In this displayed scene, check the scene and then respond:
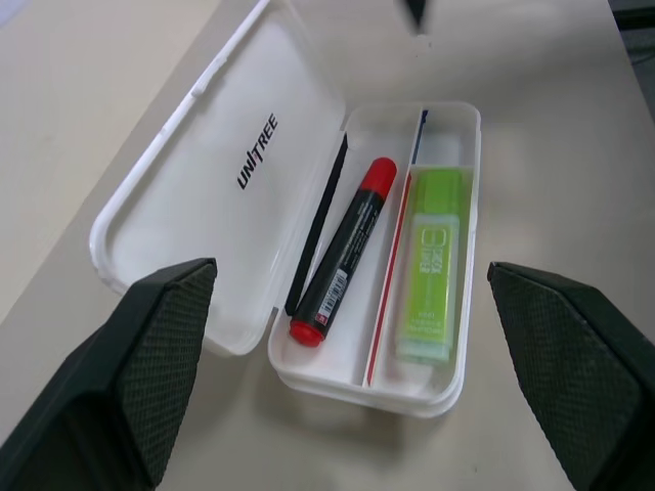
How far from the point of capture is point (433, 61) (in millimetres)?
310

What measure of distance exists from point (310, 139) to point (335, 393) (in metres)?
0.150

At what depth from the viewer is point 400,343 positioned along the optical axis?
0.580 ft

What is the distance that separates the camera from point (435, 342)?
0.553 feet

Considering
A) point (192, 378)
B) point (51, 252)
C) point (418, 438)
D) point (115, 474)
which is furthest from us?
point (51, 252)

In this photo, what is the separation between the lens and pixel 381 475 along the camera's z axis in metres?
0.157

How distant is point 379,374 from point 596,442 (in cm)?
11.7

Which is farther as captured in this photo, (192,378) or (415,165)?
(415,165)

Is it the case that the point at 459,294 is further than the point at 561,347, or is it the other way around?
the point at 459,294

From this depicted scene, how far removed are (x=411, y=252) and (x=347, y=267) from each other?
0.033m

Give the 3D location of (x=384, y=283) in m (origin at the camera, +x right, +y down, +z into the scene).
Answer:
(0.027, 0.019, 0.196)

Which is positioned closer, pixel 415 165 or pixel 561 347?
pixel 561 347

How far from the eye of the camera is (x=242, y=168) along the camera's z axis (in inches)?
7.52

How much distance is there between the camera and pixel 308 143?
247 mm

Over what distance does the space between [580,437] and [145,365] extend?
73 mm

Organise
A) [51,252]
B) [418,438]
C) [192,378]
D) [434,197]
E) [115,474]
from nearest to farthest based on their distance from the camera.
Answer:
[115,474] → [192,378] → [418,438] → [434,197] → [51,252]

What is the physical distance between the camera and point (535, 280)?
0.270 ft

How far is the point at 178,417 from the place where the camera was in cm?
7.6

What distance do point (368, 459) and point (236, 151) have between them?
0.476 ft

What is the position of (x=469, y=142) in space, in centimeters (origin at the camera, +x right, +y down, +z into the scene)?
(8.7, -6.3, 24.8)

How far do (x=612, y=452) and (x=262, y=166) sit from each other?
17.9 centimetres

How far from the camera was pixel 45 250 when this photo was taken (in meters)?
0.304

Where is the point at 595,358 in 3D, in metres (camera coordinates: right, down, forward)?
(0.042, 0.018, 0.064)
